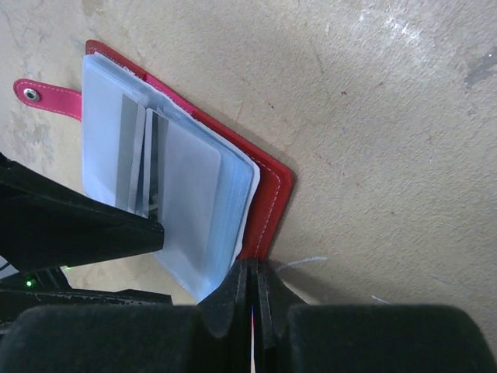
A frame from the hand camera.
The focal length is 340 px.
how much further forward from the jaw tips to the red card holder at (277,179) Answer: 12 mm
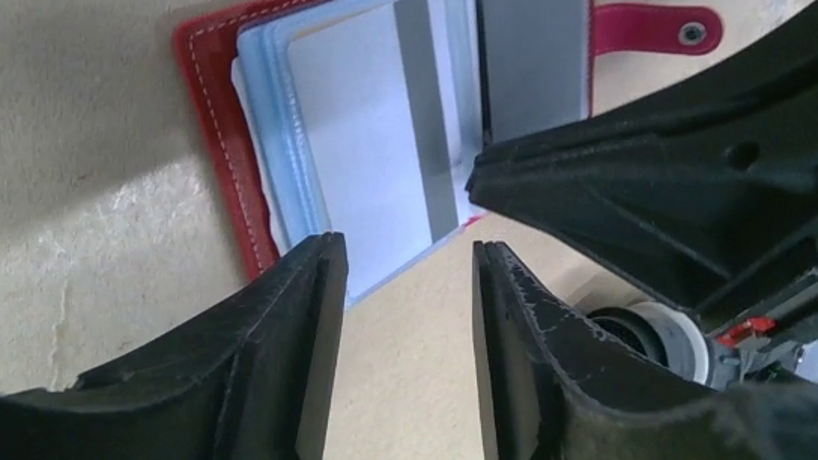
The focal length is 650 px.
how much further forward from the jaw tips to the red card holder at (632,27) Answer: 132 mm
